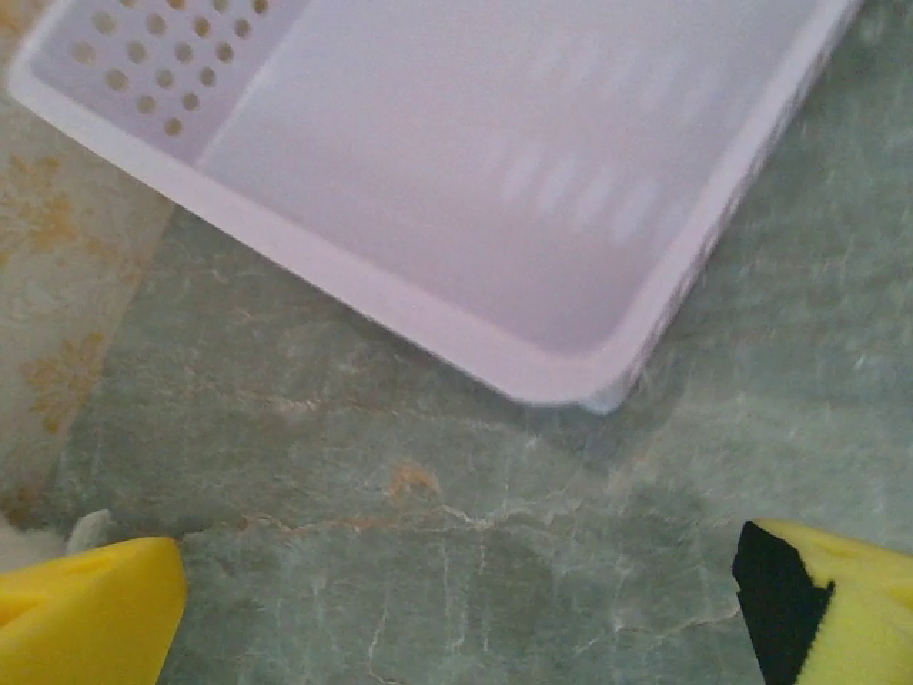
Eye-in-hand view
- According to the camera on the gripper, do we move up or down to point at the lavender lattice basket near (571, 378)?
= up
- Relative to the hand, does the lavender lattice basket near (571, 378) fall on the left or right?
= right
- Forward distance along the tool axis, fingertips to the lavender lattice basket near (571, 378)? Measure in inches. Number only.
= 1
